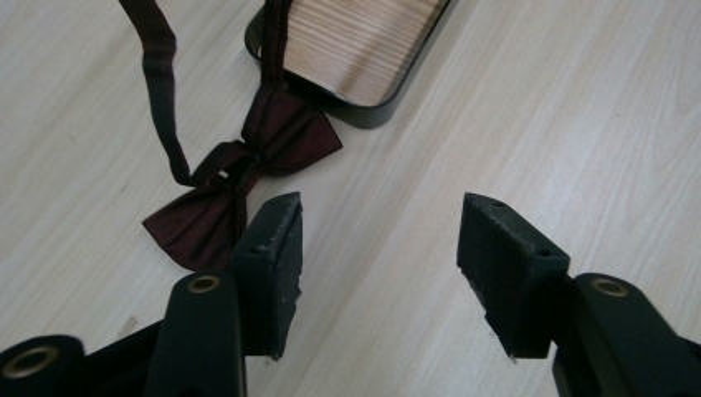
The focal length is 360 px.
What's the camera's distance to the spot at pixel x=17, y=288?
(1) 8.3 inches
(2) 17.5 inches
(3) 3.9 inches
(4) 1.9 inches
(1) 8.3 inches
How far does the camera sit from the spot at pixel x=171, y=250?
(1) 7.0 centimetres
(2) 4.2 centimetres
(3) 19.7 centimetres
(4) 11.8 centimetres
(3) 19.7 centimetres
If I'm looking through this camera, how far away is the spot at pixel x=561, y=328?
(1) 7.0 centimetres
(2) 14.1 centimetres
(1) 7.0 centimetres
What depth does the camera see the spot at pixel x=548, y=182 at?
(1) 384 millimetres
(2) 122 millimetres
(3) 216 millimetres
(3) 216 millimetres
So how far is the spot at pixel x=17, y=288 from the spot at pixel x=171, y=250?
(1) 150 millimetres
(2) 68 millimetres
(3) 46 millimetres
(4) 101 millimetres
(4) 101 millimetres
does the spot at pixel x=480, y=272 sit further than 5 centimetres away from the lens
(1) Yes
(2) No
(1) Yes
